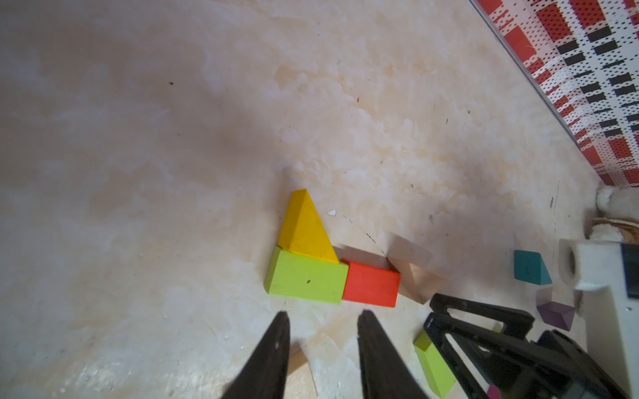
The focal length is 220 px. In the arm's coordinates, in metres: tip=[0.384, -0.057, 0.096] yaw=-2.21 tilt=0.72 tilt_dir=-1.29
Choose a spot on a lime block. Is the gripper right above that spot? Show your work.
Lime block: at (307, 281)
Spot straight below the gripper: (275, 283)
Gap right in the picture ≈ 0.023 m
Gap up in the picture ≈ -0.001 m
Picture right, in the arm's axes = (cos(yaw), sin(yaw)) = (cos(-2.21), sin(-2.21)) = (-0.597, -0.803)
Picture up, in the arm's axes = (-sin(yaw), cos(yaw)) = (0.803, -0.597)
Move = gap right · picture right + gap up · picture up = 0.023 · (-0.597, -0.803) + (-0.001) · (0.803, -0.597) = (-0.015, -0.018) m
Target = tip + move = (0.384, -0.057) + (-0.015, -0.018) = (0.369, -0.075) m
Length of the move = √((-0.015)² + (-0.018)²) = 0.023 m
Lined up (within 0.02 m)? 0.023 ≥ 0.02, so no
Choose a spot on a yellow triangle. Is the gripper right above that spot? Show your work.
Yellow triangle: at (307, 228)
Spot straight below the gripper: (275, 283)
Gap right in the picture ≈ 0.016 m
Gap up in the picture ≈ 0.036 m
Picture right, in the arm's axes = (cos(yaw), sin(yaw)) = (cos(-2.21), sin(-2.21)) = (-0.597, -0.803)
Picture up, in the arm's axes = (-sin(yaw), cos(yaw)) = (0.803, -0.597)
Move = gap right · picture right + gap up · picture up = 0.016 · (-0.597, -0.803) + 0.036 · (0.803, -0.597) = (0.019, -0.034) m
Target = tip + move = (0.384, -0.057) + (0.019, -0.034) = (0.403, -0.091) m
Length of the move = √(0.019² + (-0.034)²) = 0.039 m
Lined up (within 0.02 m)? 0.039 ≥ 0.02, so no
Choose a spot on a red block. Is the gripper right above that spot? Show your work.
Red block: at (371, 285)
Spot straight below the gripper: (275, 283)
Gap right in the picture ≈ 0.084 m
Gap up in the picture ≈ -0.011 m
Picture right, in the arm's axes = (cos(yaw), sin(yaw)) = (cos(-2.21), sin(-2.21)) = (-0.597, -0.803)
Picture up, in the arm's axes = (-sin(yaw), cos(yaw)) = (0.803, -0.597)
Move = gap right · picture right + gap up · picture up = 0.084 · (-0.597, -0.803) + (-0.011) · (0.803, -0.597) = (-0.059, -0.061) m
Target = tip + move = (0.384, -0.057) + (-0.059, -0.061) = (0.325, -0.118) m
Length of the move = √((-0.059)² + (-0.061)²) = 0.085 m
Lined up (within 0.02 m)? 0.085 ≥ 0.02, so no
